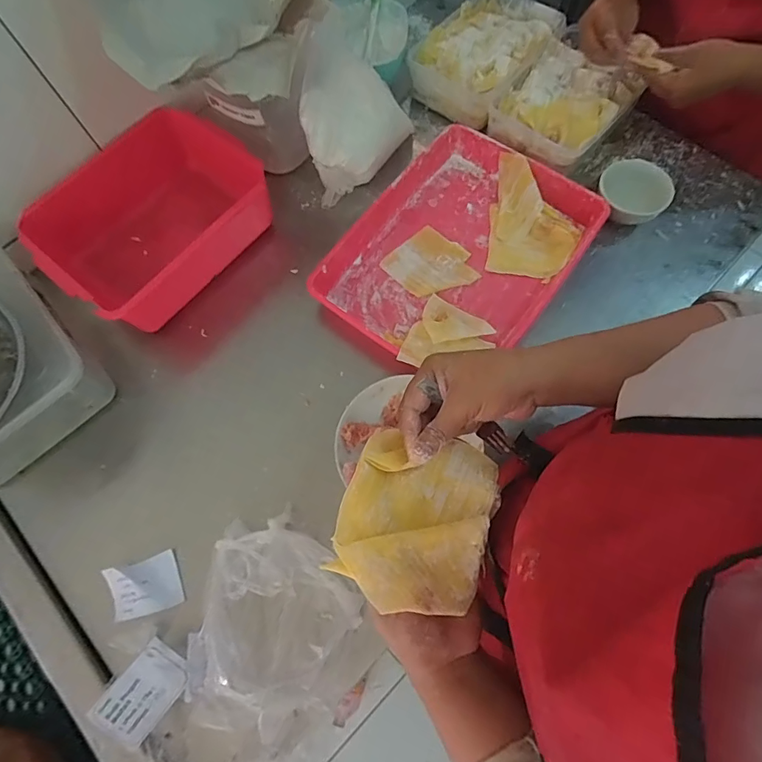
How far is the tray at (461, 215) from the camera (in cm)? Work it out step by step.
Opposite edges: (532, 159), (384, 350)
Physical span ~ 34.2 cm
Span in pixels = sqrt((532 - 384)**2 + (350 - 159)**2) = 242 px
Focal length ~ 450 px
Depth = focal length * physical span / span in pixels = 450 * 34.2 / 242 = 63.6 cm
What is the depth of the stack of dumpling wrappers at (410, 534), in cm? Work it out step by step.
Opposite edges: (460, 439), (418, 614)
Physical span ~ 14.4 cm
Span in pixels = sqrt((460 - 418)**2 + (614 - 439)**2) = 180 px
Depth = focal length * physical span / span in pixels = 450 * 14.4 / 180 = 36.0 cm
